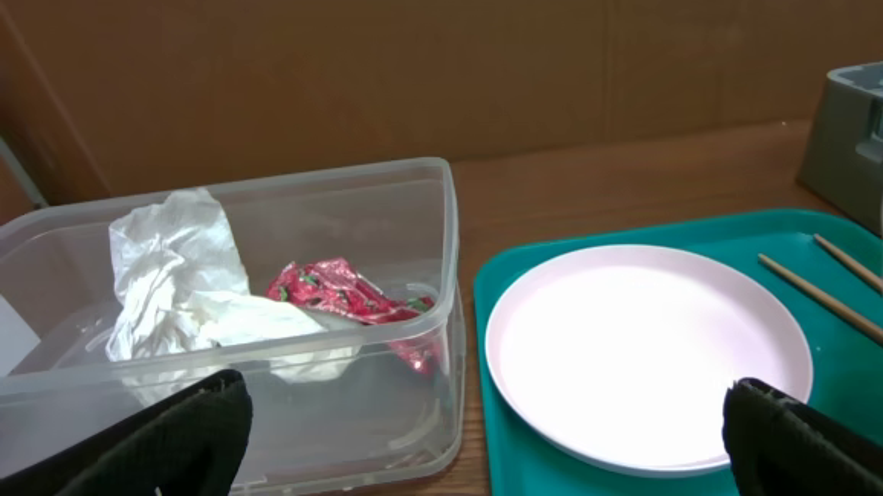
Question: What's the remaining forward stroke to the red wrapper in cm?
Answer: 22.6 centimeters.

Question: To grab the red wrapper, do I steer left or right?
Answer: Left.

